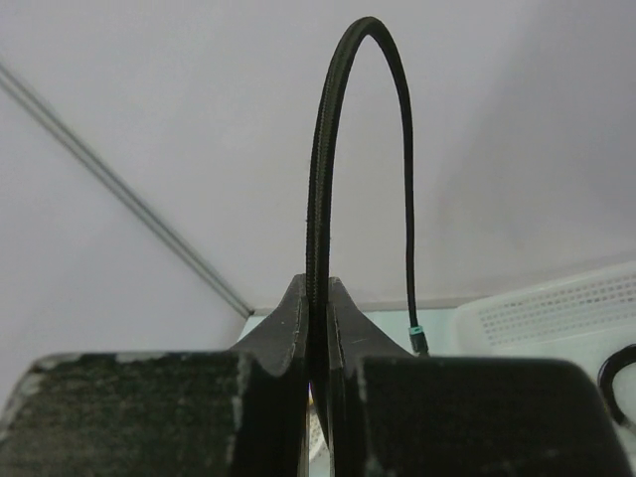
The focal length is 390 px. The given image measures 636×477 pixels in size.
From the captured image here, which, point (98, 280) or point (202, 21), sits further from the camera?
point (98, 280)

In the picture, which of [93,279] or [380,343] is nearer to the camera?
[380,343]

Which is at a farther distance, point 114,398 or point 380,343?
point 380,343

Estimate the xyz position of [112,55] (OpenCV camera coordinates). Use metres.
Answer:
(-0.337, -0.299, 0.617)

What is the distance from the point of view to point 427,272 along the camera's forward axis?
778 millimetres

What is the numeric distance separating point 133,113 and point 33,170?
0.244 meters

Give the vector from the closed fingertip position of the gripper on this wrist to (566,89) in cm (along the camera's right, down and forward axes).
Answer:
(29.6, -19.9, 31.4)

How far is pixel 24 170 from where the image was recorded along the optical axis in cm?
73.4

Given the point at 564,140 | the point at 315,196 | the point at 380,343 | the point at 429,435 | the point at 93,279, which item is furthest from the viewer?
the point at 93,279

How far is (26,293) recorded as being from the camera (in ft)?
2.347

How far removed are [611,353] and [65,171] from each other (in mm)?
1041

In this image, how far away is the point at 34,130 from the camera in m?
0.756

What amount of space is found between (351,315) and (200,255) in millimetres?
948

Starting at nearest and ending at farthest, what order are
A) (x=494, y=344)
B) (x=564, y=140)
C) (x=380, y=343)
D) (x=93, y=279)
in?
(x=380, y=343) → (x=564, y=140) → (x=494, y=344) → (x=93, y=279)

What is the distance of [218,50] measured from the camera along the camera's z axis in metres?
0.555

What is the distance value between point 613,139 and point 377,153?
30.9cm

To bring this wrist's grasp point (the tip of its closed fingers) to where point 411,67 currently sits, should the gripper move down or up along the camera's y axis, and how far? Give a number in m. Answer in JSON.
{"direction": "up", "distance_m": 0.241}

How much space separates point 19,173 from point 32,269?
0.184 meters

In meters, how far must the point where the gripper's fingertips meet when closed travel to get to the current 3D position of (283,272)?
0.794

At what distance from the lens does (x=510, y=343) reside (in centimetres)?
66.2

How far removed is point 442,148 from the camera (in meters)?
0.570

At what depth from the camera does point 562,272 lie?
67.1 centimetres

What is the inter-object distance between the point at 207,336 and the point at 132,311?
0.716ft

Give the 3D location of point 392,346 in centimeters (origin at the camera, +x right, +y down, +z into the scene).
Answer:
(1.5, 2.2, 8.2)

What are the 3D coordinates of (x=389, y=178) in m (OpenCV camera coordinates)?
(0.109, -0.103, 0.638)

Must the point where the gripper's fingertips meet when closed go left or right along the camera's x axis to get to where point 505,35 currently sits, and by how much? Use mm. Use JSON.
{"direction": "right", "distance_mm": 211}

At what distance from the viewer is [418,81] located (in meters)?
0.508
